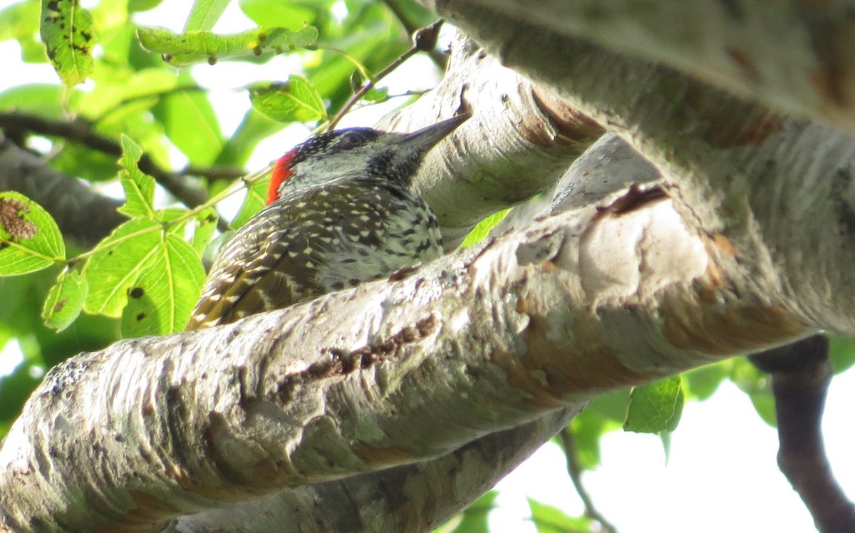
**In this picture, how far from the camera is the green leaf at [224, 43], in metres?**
Around 0.444 m.

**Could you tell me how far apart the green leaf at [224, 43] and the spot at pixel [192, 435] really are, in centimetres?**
Around 14.7 cm.

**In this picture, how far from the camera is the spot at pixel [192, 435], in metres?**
Around 0.352 m.

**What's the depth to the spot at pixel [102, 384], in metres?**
Around 0.368 m.

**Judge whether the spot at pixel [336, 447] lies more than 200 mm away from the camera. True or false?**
True.

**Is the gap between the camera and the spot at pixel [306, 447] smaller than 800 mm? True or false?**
True.

